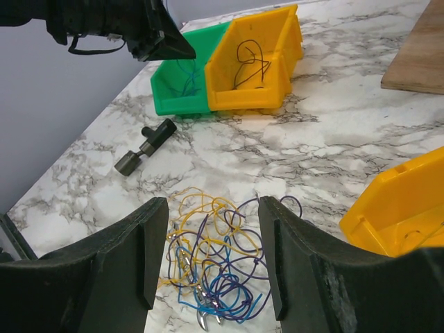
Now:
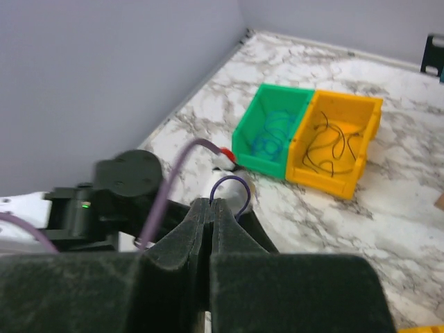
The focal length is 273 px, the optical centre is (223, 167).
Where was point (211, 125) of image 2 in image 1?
[145, 98]
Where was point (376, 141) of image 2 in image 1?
[310, 57]
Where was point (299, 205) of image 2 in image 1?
[236, 134]
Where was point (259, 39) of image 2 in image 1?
[192, 24]
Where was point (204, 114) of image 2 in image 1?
[138, 93]
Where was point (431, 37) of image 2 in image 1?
out of view
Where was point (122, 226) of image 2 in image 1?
out of view
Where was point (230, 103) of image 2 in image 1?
hidden
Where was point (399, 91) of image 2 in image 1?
[326, 15]
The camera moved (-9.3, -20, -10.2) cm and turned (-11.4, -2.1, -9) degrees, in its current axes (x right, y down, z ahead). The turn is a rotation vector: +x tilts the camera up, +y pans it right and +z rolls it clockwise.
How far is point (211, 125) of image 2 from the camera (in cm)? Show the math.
In image 1: (145, 98)
Lens distortion: small
Corrected for the turn = (145, 98) rotated by (11.4, 2.1, 9) degrees = (167, 26)
Disparity in y = 26 - 125 = -99 px
Pixels from centre = 26 - 167 = -141 px
Depth = (focal length · move down - pixels from centre · move ahead) / disparity = (273 · (-20) - (-141) · (-10.2)) / (-99) = (-5460 - 1438.2) / (-99) = -6898.2 / (-99) = 69.7 cm
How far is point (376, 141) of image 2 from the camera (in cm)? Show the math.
In image 1: (310, 57)
Lens distortion: small
Corrected for the turn = (310, 57) rotated by (11.4, 2.1, 9) degrees = (354, 4)
Disparity in y = 4 - 141 = -137 px
Pixels from centre = 4 - 167 = -163 px
Depth = (focal length · move down - pixels from centre · move ahead) / disparity = (273 · (-20) - (-163) · (-10.2)) / (-137) = (-5460 - 1662.6) / (-137) = -7122.6 / (-137) = 52.0 cm
